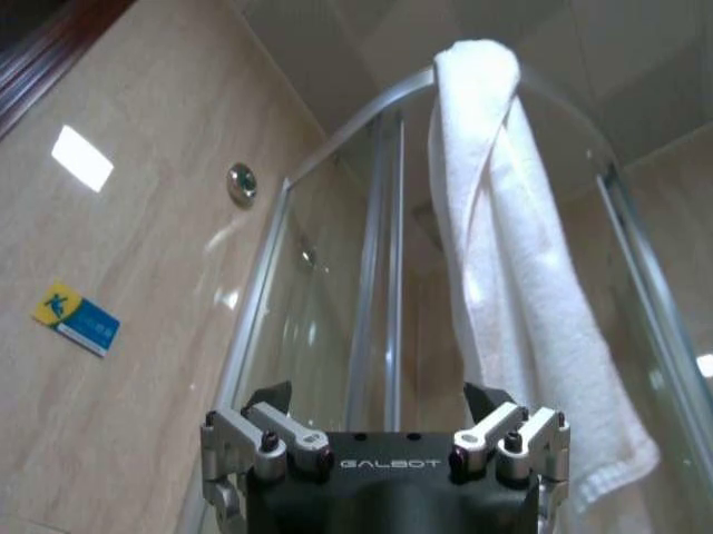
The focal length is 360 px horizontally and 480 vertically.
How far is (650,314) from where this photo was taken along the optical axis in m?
0.672

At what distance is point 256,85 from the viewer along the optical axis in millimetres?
1186

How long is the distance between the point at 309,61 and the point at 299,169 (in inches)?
13.26

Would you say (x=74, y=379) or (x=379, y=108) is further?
(x=379, y=108)

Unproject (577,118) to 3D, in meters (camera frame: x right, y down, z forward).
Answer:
(0.527, -0.280, 0.867)

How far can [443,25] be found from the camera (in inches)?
44.64

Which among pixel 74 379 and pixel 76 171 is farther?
pixel 76 171

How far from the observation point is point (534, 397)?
1.242ft

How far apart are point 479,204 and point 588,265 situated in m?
0.956

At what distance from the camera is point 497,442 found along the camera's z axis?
0.129 meters

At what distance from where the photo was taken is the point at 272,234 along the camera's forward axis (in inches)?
40.58

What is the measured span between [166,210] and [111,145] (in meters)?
0.144

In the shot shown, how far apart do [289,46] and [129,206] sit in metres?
0.708

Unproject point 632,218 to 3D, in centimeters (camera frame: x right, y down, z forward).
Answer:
(62.7, -9.4, 82.5)

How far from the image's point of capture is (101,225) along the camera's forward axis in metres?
0.715

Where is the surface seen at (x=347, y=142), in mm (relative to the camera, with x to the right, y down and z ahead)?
(-34, -274, 1014)

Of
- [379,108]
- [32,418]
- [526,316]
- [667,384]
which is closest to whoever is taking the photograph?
[526,316]

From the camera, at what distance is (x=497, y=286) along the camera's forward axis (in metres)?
0.446

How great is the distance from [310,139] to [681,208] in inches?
47.67

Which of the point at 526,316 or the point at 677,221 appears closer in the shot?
the point at 526,316

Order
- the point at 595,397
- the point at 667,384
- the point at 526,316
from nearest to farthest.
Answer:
1. the point at 595,397
2. the point at 526,316
3. the point at 667,384

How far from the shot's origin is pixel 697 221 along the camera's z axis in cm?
104.9

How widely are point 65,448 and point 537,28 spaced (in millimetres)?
1390
